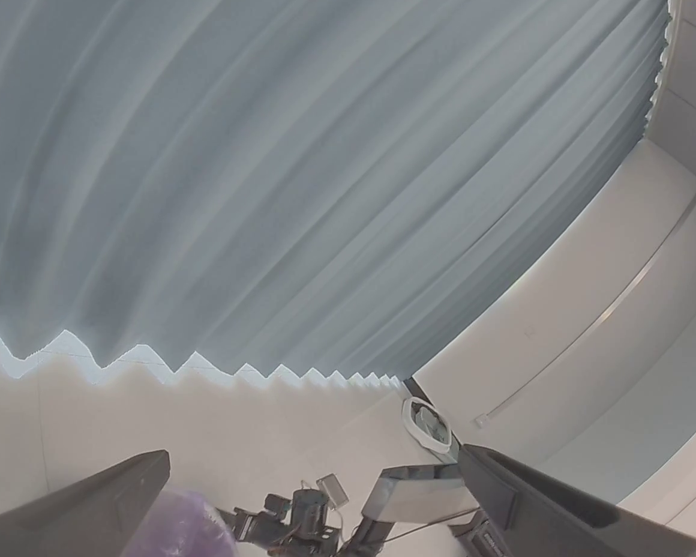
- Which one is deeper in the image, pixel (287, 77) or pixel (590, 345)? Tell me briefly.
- Pixel (590, 345), it's more distant.
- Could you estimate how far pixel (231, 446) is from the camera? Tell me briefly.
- I'd say 0.76 m.
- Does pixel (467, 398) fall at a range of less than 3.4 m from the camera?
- yes
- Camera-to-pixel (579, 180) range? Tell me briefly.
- Estimated at 1.46 m.
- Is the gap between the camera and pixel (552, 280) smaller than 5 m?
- yes
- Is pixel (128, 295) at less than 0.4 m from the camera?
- no
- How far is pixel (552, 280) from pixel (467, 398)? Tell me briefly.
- My estimate is 0.99 m.
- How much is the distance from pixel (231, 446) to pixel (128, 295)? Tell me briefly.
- The distance is about 0.51 m.
